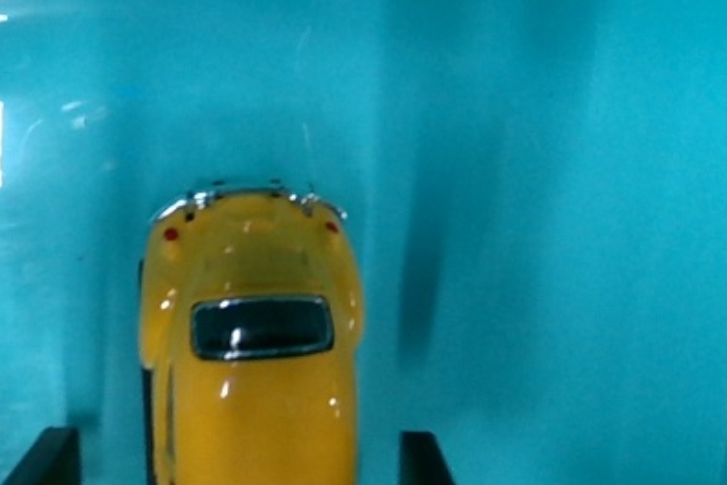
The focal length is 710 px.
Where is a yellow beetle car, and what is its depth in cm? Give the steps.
Pixel: (252, 309)
Edge pixels: (145, 403), (355, 403)
Size in pixels = 355 - 145 = 210 px
Actual size ≈ 4.0 cm
Distance from the camera = focal length · actual size / size in pixels = 710 · 4.0 / 210 = 13.5 cm
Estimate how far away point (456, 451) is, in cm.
18.0
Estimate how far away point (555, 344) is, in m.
0.179
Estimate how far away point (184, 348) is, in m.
0.127
